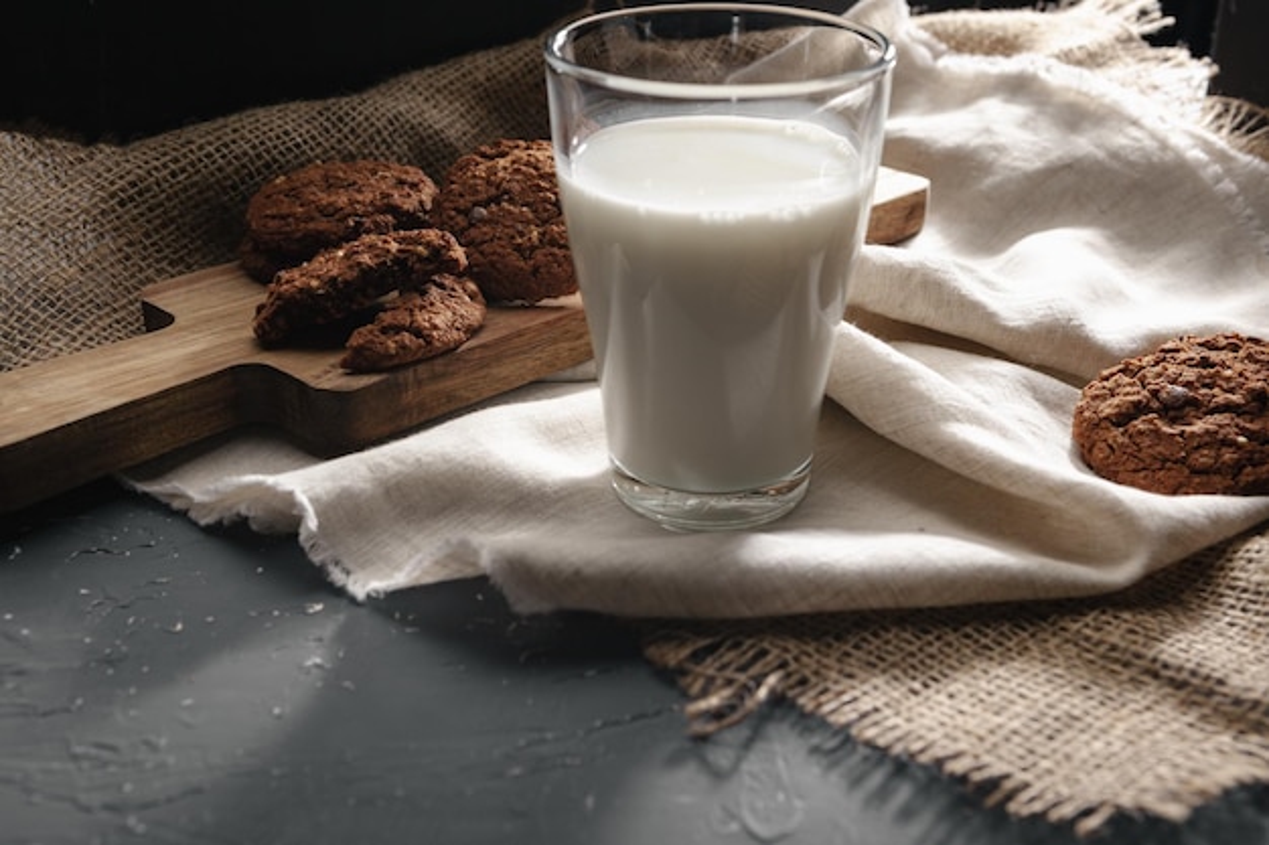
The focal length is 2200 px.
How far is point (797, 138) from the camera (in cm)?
54.2
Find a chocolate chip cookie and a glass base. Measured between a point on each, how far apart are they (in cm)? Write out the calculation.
Chocolate chip cookie: at (353, 280), depth ≈ 61.0 cm
Glass base: at (712, 503), depth ≈ 56.2 cm
Difference in the image plane ≈ 11.5 cm
Depth difference = 61.0 - 56.2 = 4.8 cm
Straight-line distance = √(difference in the image plane² + depth difference²) = √(11.5² + 4.8²) = 12.5 cm
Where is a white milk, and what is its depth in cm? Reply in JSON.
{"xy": [714, 290], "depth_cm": 53.2}
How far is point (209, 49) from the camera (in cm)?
71.6
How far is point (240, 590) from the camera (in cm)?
54.3
